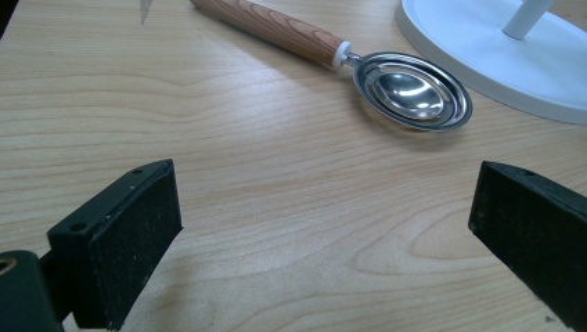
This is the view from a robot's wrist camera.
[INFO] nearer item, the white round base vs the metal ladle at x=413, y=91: metal ladle
